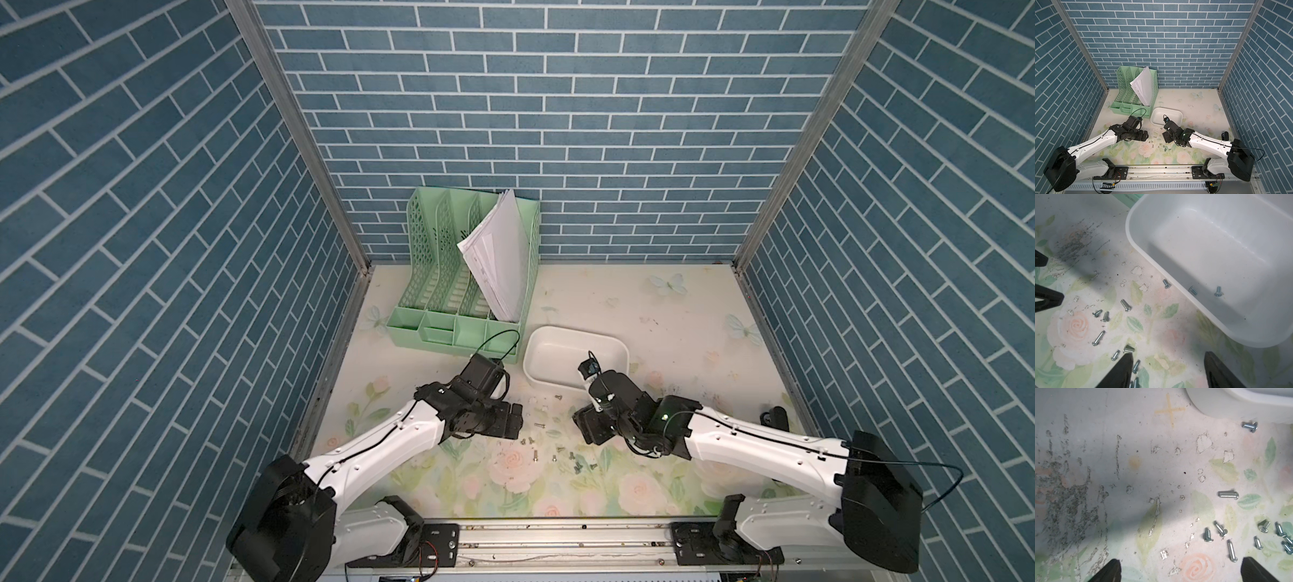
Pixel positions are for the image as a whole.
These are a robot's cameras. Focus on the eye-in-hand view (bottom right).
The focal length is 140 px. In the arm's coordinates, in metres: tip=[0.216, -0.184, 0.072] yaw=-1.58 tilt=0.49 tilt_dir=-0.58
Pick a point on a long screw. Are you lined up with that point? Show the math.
Long screw: pixel (1231, 550)
Spot straight below the gripper: (1167, 525)
Error right in the image ≈ 0.083 m
Error up in the image ≈ -0.037 m
Image right, in the arm's axes = (cos(yaw), sin(yaw)) = (cos(-1.58), sin(-1.58)) = (-0.009, -1.000)
Image up, in the arm's axes = (-sin(yaw), cos(yaw)) = (1.000, -0.009)
Move = error right · image right + error up · image up = 0.083 · (-0.009, -1.000) + (-0.037) · (1.000, -0.009) = (-0.038, -0.083) m
Target = tip + move = (0.216, -0.184) + (-0.038, -0.083) = (0.178, -0.267) m
Distance to move = √((-0.038)² + (-0.083)²) = 0.091 m
Lined up (within 0.02 m)? 0.091 ≥ 0.02, so no
